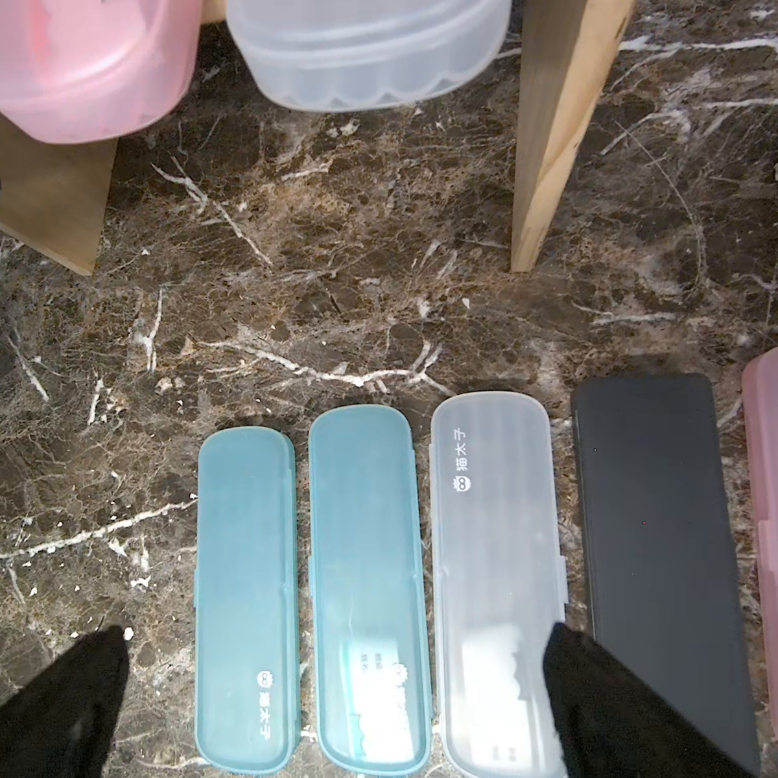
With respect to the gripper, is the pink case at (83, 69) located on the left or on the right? left
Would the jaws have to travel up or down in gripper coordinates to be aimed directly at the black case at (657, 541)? down
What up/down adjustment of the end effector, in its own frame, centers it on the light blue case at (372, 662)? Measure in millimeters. down 183 millimeters
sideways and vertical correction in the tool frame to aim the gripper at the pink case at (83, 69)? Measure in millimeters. left 71 millimeters, up 111 millimeters
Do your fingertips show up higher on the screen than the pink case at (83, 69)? no
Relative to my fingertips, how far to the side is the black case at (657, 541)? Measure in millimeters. right 186 millimeters
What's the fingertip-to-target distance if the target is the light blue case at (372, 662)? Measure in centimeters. 22 centimeters
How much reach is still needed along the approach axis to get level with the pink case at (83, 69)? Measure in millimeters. 86 millimeters
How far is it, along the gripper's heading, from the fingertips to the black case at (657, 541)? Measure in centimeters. 13 centimeters
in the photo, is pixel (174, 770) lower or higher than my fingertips lower
